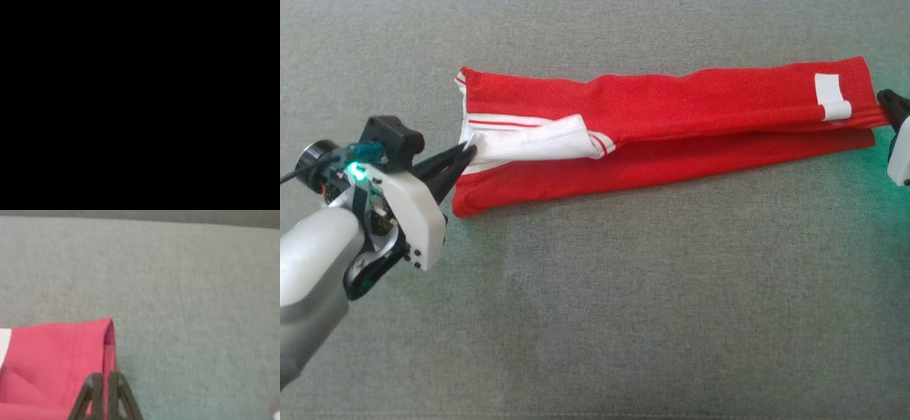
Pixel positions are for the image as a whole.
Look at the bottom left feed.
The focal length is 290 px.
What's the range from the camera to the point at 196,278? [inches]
8.6 in
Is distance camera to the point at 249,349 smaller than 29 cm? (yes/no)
Yes
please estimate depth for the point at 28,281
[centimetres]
21.2 cm
